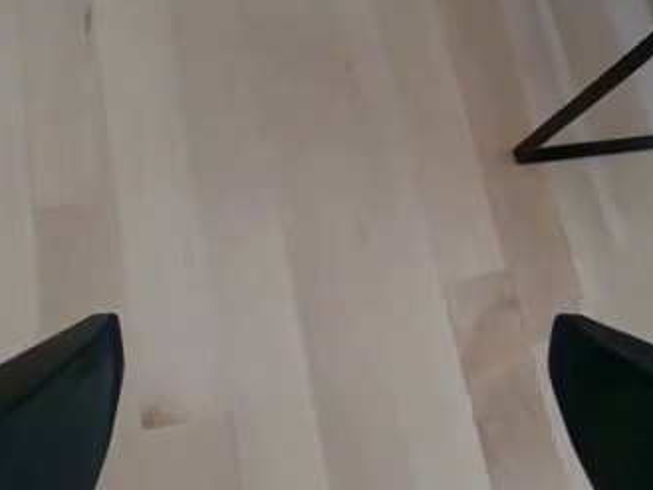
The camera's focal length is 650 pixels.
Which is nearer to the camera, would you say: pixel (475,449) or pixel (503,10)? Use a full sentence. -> Of pixel (475,449) and pixel (503,10), the camera is closer to pixel (475,449).
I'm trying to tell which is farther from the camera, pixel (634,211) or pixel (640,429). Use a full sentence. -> In this photo, of pixel (634,211) and pixel (640,429), the more distant one is pixel (634,211).
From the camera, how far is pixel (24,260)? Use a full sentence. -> Relative to the camera, pixel (24,260) sits at a depth of 13.6 inches.
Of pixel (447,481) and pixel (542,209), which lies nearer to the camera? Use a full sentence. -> When pixel (447,481) and pixel (542,209) are compared by distance to the camera, the closer is pixel (447,481).
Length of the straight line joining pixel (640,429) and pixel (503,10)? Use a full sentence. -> A straight line from pixel (640,429) to pixel (503,10) would be 17.5 inches long.
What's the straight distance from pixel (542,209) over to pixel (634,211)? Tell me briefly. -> Between pixel (542,209) and pixel (634,211), the distance is 2.7 inches.
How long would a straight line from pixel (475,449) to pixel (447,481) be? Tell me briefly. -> As the crow flies, pixel (475,449) to pixel (447,481) is 1.0 inches.
